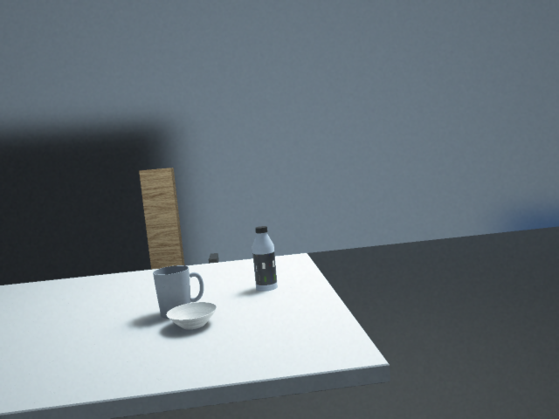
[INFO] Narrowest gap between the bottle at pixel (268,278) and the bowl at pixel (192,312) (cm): 18
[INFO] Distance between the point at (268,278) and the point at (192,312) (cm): 22
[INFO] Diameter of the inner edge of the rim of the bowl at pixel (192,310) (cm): 10
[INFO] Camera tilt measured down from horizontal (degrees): 6
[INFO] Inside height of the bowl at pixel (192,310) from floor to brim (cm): 3
